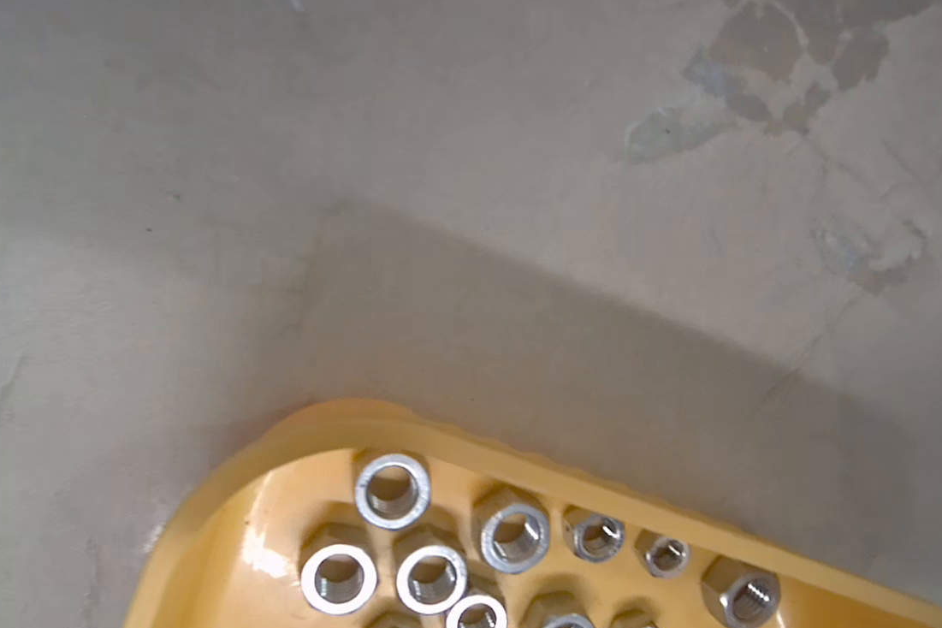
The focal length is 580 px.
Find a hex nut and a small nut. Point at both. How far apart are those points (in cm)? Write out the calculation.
Hex nut: pixel (433, 573), depth ≈ 19.5 cm
Small nut: pixel (741, 588), depth ≈ 21.3 cm
Offset in the image plane ≈ 11.5 cm
Depth offset = 21.3 − 19.5 = 1.8 cm
Distance = √(offset in the image plane² + depth offset²) = √(11.5² + 1.8²) = 11.6 cm
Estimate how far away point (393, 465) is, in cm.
18.4
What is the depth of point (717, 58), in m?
0.17
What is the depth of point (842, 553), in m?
0.23
